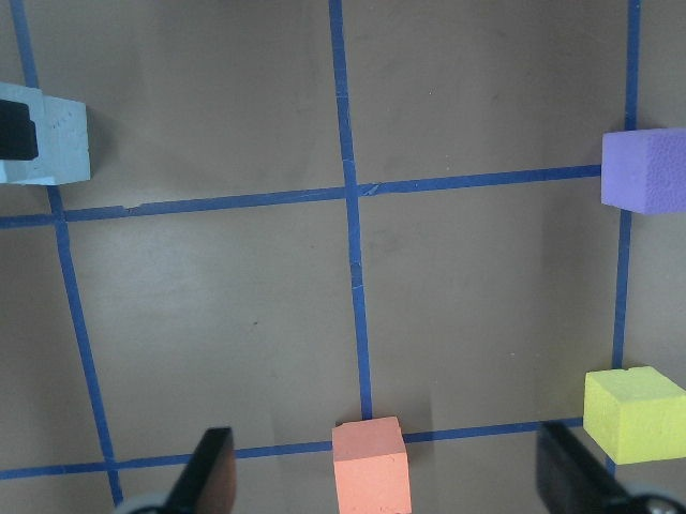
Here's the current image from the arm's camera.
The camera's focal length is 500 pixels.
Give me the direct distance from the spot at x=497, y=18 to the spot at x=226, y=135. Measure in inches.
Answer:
That's roughly 9in.
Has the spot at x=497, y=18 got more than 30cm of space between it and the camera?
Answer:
yes
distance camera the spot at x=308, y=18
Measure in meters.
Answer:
Around 0.38m.
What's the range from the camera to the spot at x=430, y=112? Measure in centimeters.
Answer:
I'd estimate 40cm.
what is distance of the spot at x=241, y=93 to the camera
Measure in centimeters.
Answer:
Somewhere near 39cm.
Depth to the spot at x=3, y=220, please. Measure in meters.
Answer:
Maybe 0.41m.
